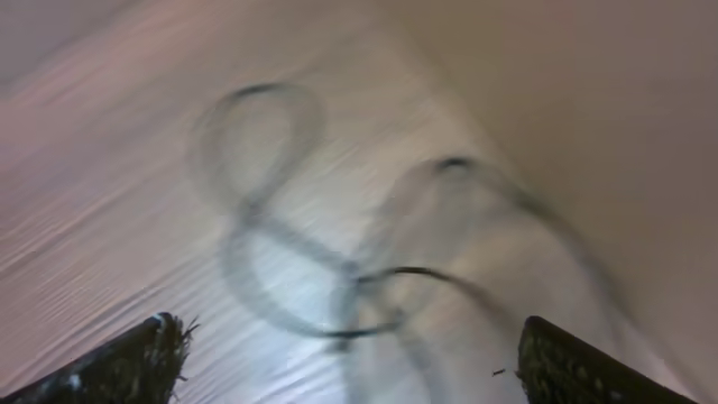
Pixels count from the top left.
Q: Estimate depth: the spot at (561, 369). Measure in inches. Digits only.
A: 3.1
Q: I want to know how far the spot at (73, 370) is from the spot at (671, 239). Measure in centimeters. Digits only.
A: 39.2
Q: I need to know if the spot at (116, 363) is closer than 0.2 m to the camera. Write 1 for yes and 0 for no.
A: 1
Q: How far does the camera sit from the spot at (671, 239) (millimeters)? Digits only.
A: 300
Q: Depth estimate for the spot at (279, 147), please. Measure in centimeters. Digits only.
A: 33.4
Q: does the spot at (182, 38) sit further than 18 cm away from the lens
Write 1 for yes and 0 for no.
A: 1
